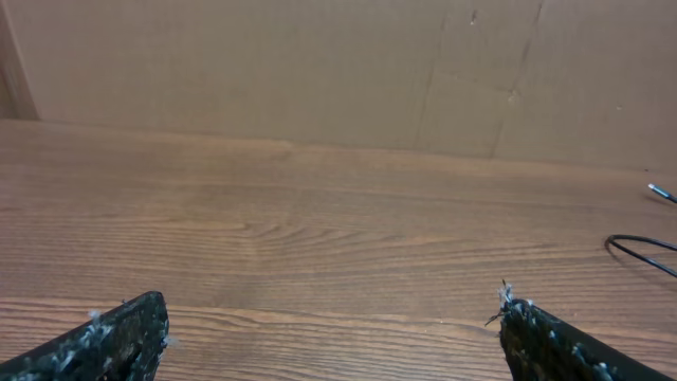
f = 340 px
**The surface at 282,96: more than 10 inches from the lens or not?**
yep

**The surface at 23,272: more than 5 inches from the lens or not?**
yep

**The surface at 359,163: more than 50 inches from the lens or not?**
nope

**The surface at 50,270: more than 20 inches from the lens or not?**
nope

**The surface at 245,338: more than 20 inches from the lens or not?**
nope

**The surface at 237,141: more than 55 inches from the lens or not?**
nope

